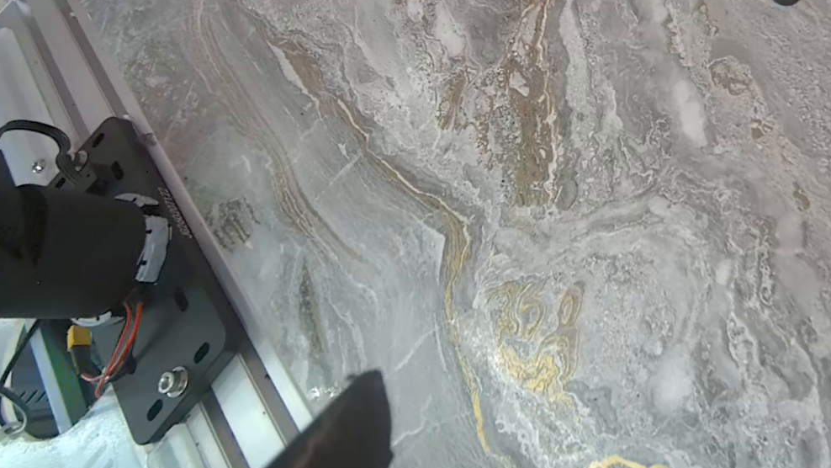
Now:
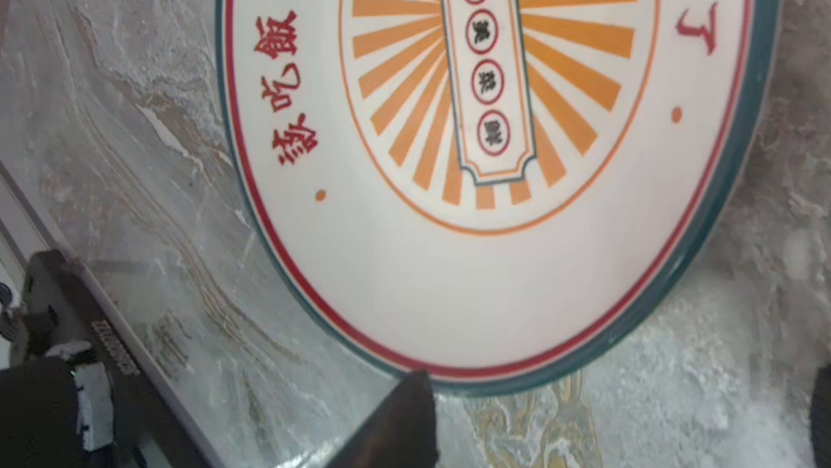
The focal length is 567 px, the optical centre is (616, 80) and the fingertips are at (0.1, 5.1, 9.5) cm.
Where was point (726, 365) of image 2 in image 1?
[669, 321]
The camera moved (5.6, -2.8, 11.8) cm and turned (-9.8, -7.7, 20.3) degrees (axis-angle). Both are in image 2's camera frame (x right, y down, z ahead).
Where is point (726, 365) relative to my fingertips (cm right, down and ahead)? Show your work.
Same point in image 1: (669, 321)
Lens distortion: small
With the camera's turn undone = (669, 321) rotated by (9.8, 7.7, -20.3) degrees = (804, 175)
Shift in y = 175 - 365 = -190 px
Pixels from centre = 175 - 80 = 95 px
Depth = (focal length · move down - pixels from centre · move ahead) / shift = (567 · (-2.8) - 95 · 11.8) / (-190) = (-1587.6 - 1121) / (-190) = -2708.6 / (-190) = 14.3 cm
Right of the camera ≈ 2.8 cm
Down from the camera ≈ 6.7 cm
Offset = (right, down, depth) - fingertips = (2.8, 6.7, 14.3) - (0.1, 5.1, 9.5) = (2.7, 1.6, 4.8) cm
Would closing now pinch that exact spot? no
